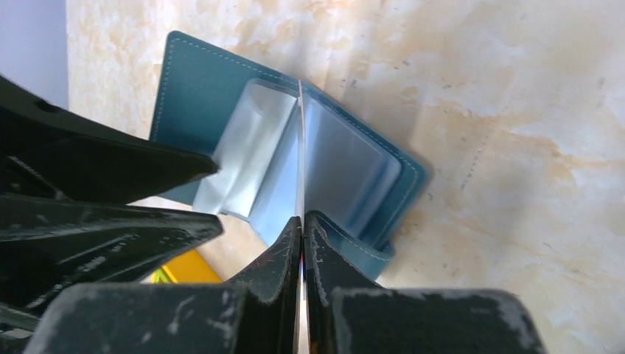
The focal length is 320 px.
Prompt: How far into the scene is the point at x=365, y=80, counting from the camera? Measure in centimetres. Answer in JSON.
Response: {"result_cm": 15.7}

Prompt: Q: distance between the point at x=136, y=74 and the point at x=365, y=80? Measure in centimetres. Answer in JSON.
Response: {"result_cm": 27.9}

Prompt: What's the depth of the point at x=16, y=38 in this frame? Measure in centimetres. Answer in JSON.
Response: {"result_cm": 47.5}

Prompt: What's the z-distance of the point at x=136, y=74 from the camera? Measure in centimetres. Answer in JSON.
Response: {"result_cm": 33.1}

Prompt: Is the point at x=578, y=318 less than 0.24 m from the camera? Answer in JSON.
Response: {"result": true}

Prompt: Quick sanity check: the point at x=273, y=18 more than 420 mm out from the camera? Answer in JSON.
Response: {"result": false}

